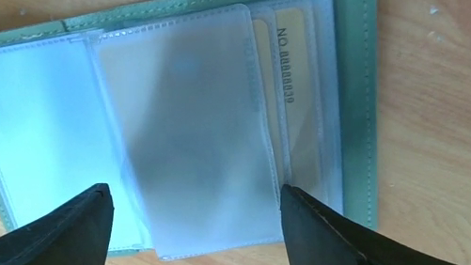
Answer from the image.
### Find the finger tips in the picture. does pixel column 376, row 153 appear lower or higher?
Higher

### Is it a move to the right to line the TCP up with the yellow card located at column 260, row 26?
Yep

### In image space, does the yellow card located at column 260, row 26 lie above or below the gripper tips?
Above

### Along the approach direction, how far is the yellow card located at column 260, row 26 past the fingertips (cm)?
2.9

